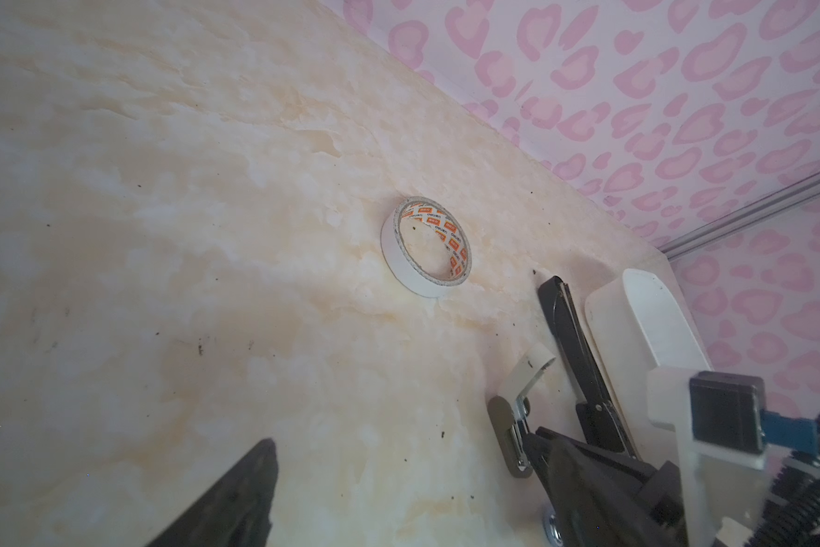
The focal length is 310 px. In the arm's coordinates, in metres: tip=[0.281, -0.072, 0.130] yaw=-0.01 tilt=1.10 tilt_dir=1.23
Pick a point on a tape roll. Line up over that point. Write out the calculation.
Tape roll: pixel (417, 208)
Spot straight below the gripper: (293, 470)
Offset right in the image ≈ 0.077 m
Offset up in the image ≈ 0.212 m
Image right, in the arm's axes = (cos(yaw), sin(yaw)) = (cos(-0.01), sin(-0.01)) = (1.000, -0.010)
Image up, in the arm's axes = (-sin(yaw), cos(yaw)) = (0.010, 1.000)
Move = offset right × image right + offset up × image up = 0.077 × (1.000, -0.010) + 0.212 × (0.010, 1.000) = (0.079, 0.211) m
New position = tip + move = (0.281, -0.072) + (0.079, 0.211) = (0.360, 0.139) m
Distance to move = √(0.079² + 0.211²) = 0.225 m
Lined up before moving (within 0.02 m)? 0.225 ≥ 0.02, so no
